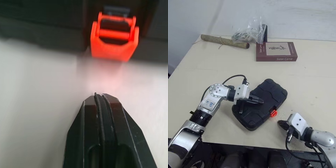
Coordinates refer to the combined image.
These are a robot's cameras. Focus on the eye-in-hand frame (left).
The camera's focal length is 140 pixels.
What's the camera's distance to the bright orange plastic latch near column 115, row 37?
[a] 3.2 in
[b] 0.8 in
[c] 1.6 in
a
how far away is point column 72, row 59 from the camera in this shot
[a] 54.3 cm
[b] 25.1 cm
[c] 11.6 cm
c
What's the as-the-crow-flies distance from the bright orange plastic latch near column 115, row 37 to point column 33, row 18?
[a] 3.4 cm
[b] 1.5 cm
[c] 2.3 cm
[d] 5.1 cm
d
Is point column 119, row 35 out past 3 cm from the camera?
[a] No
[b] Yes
b
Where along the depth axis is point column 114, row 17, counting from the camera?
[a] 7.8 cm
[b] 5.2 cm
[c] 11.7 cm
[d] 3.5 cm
a
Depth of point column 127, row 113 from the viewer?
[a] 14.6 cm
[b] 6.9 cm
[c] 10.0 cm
b
